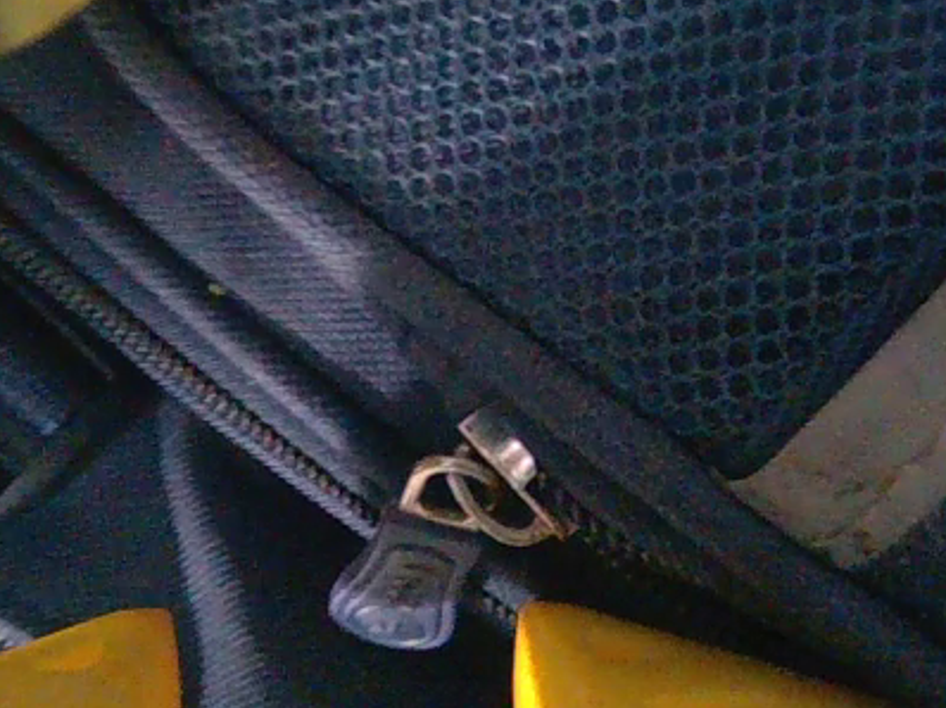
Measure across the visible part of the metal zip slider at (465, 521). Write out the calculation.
True size ≈ 2.4 cm
Edges: (346, 629), (533, 461)
Size in pixels = √((533 - 346)² + (629 - 461)²) = 251 px
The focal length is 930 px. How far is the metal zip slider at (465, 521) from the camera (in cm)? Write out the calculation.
Depth = focal length × true size / size in pixels = 930 × 2.4 / 251 = 8.9 cm
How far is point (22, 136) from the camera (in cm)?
9.5
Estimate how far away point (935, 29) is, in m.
0.069
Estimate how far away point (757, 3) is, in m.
0.072
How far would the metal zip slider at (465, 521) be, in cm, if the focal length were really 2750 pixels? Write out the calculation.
Depth = focal length × true size / size in pixels = 2750 × 2.4 / 251 = 26.3 cm
